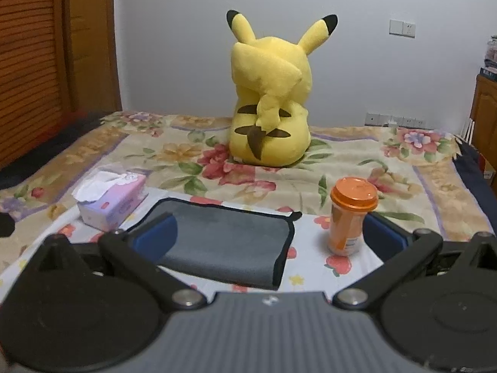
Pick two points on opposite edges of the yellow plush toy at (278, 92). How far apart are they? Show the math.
Physical span ≈ 35.9 cm
Edges: (276, 166), (281, 39)
Span in pixels = sqrt((281 - 276)^2 + (166 - 39)^2) = 127 px
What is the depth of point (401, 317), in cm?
4.6
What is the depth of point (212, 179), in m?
0.74
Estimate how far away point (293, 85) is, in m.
0.71
